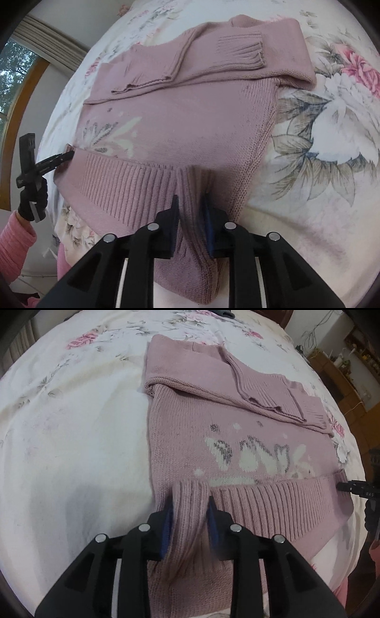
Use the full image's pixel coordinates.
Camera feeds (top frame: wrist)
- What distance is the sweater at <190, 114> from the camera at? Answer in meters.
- Its depth is about 0.157 meters.
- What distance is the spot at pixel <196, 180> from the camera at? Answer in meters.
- Its depth is about 0.115 meters.
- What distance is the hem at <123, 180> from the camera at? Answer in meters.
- Its depth is about 0.164 meters.
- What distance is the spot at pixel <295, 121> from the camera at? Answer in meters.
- Its depth is about 0.103 meters.
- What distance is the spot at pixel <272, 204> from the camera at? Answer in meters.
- Its depth is about 0.095 meters.
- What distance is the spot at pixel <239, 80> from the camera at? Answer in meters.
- Its depth is about 0.140 meters.
